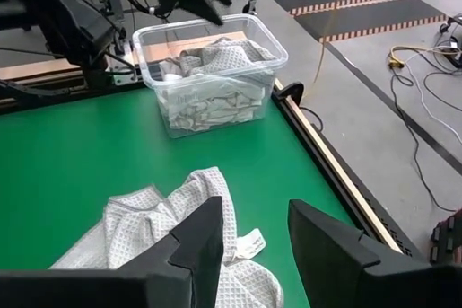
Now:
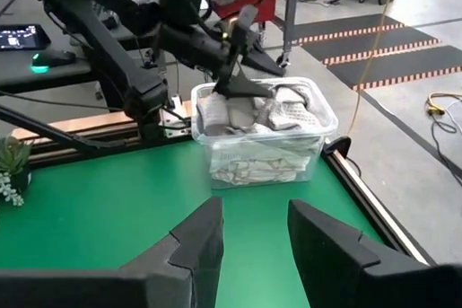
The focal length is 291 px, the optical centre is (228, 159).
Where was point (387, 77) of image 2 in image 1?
[353, 29]
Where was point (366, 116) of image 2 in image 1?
[330, 69]
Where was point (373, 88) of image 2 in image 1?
[339, 40]
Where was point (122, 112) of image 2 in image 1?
[65, 59]
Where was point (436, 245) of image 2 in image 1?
[385, 192]
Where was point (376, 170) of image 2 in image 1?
[337, 122]
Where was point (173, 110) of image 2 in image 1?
[122, 58]
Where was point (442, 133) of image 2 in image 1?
[400, 86]
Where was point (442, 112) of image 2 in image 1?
[402, 65]
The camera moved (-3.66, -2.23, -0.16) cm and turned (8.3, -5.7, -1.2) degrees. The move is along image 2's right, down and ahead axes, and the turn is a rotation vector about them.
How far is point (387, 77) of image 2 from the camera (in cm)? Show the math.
Same point in image 1: (353, 29)
Lens distortion: small
Without the rotation = (353, 29) rotated by (-8.3, 5.7, 1.2) degrees = (384, 75)
Parallax in x = 384 − 387 = -3 px, too small to triangulate
Estimated depth ≈ 270.3 cm
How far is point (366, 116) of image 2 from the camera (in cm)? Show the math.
Same point in image 1: (330, 69)
Lens distortion: small
Without the rotation = (330, 69) rotated by (-8.3, 5.7, 1.2) degrees = (361, 113)
Parallax in x = 361 − 366 = -5 px, too small to triangulate
Estimated depth ≈ 226.3 cm
